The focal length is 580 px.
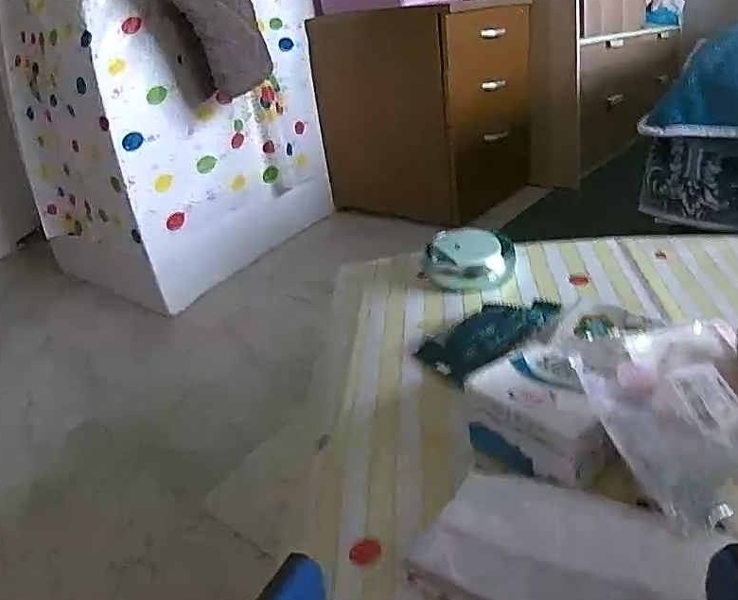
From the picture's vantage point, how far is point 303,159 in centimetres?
159.2

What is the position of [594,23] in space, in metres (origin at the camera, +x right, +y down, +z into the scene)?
(0.580, -0.821, 1.454)

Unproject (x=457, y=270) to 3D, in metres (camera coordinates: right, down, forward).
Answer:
(0.060, -0.021, 0.401)

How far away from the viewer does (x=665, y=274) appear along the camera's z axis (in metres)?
0.388

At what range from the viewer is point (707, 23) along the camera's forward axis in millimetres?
2016

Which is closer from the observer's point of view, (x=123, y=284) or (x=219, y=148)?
(x=219, y=148)

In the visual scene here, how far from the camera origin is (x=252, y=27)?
45.78 inches

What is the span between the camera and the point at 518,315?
1.102 ft

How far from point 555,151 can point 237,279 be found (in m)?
0.943

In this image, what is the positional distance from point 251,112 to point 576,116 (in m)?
0.866

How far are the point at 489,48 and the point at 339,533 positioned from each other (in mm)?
1362

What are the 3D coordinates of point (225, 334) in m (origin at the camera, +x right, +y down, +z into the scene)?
(-0.321, 0.067, 1.277)

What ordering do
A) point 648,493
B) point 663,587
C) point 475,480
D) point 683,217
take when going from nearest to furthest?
point 663,587 → point 648,493 → point 475,480 → point 683,217

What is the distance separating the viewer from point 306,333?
3.977ft

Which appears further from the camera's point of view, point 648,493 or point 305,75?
point 305,75

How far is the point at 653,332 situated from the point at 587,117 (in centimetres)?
148.0

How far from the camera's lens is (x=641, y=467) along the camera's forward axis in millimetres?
197

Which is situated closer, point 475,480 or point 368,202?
point 475,480

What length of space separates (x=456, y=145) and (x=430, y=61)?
8.61 inches

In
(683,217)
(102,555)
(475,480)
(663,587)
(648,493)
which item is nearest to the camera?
(663,587)

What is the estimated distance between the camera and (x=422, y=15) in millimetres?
1251

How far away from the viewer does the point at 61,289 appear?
1791mm

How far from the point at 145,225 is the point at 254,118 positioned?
38.0 centimetres
